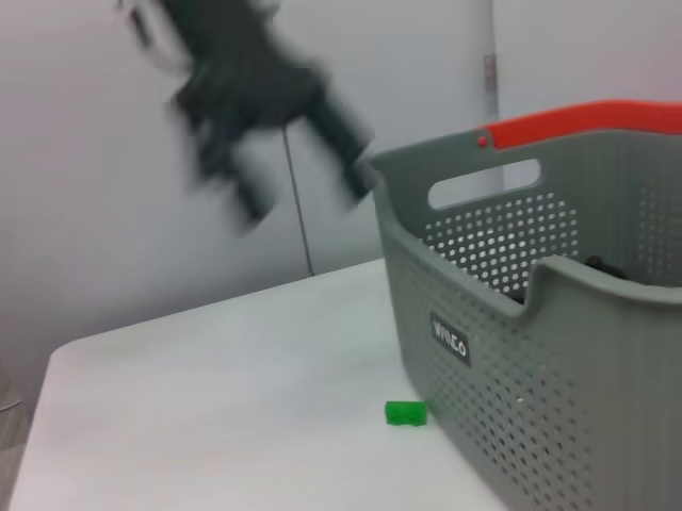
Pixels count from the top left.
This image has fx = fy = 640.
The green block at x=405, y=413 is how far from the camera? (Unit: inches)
19.4 inches.
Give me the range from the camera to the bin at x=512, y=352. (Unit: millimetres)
333 millimetres.
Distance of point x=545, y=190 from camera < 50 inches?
Yes.
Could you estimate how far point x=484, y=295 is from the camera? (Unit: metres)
0.333 metres.
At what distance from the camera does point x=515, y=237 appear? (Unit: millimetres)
583 millimetres.
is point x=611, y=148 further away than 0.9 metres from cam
No.
